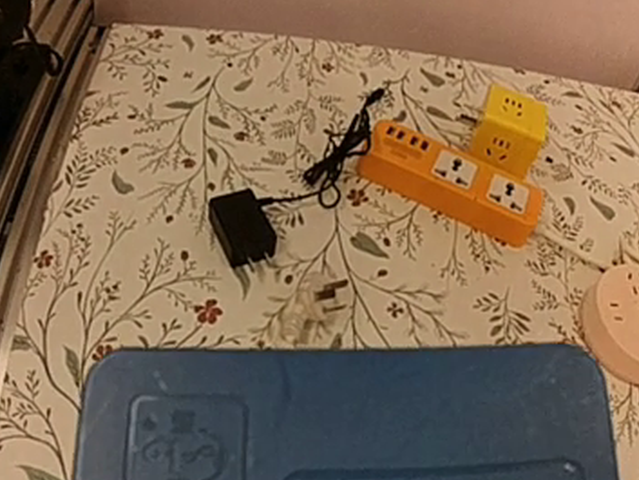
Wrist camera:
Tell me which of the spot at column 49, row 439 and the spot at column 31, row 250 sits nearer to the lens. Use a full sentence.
Looking at the spot at column 49, row 439 and the spot at column 31, row 250, what sits nearer the lens is the spot at column 49, row 439.

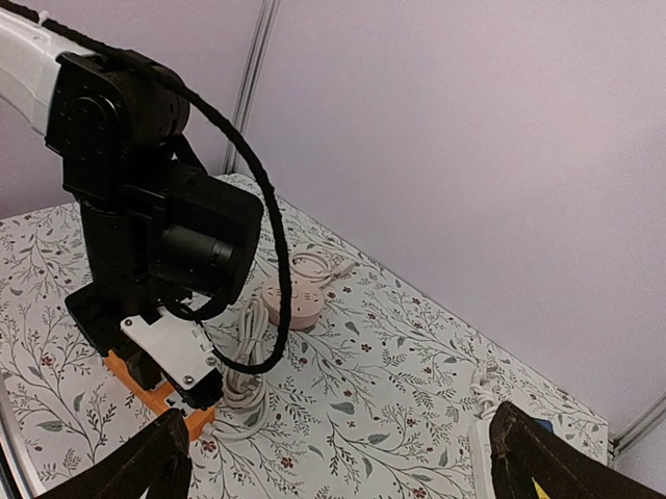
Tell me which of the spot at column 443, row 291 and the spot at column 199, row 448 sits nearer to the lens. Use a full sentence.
Looking at the spot at column 443, row 291 and the spot at column 199, row 448, what sits nearer the lens is the spot at column 199, row 448.

